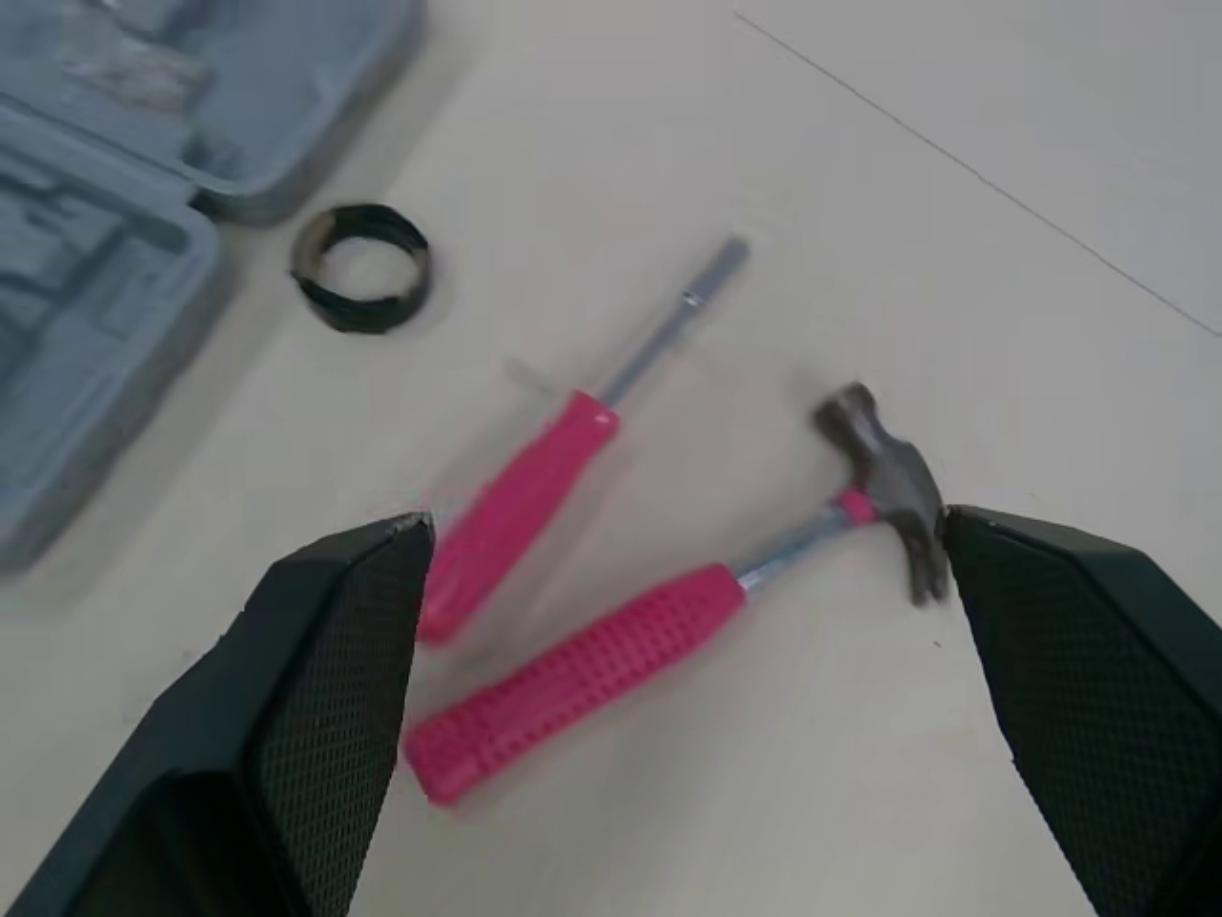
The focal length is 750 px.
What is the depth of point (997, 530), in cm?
8.8
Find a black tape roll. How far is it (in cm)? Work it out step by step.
Pixel: (354, 220)
Endpoints: (291, 269), (430, 269)
Size in the image = 430 − 291 = 139 px
Physical size ≈ 4.3 cm
Distance = focal length × physical size / size in the image = 750 × 4.3 / 139 = 23.2 cm
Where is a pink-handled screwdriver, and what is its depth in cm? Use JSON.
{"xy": [520, 501], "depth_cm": 21.5}
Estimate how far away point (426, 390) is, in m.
0.24
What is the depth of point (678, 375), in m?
0.25
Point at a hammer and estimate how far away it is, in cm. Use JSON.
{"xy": [478, 736], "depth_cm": 19.5}
